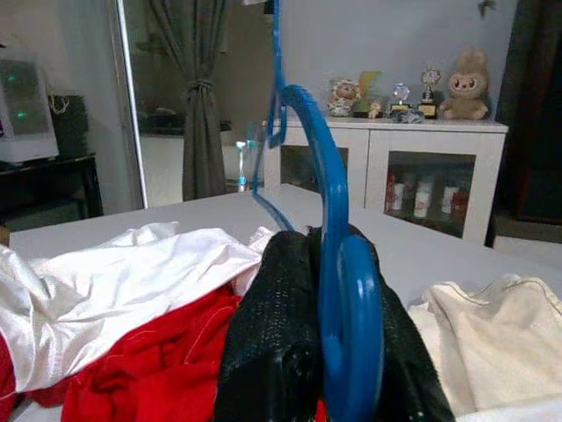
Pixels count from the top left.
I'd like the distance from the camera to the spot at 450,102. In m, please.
1.24
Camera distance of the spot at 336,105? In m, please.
1.40
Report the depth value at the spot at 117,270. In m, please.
0.42
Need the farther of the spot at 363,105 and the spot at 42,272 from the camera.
spot at 363,105
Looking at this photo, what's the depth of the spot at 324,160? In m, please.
0.07
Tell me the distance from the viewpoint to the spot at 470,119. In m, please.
1.21
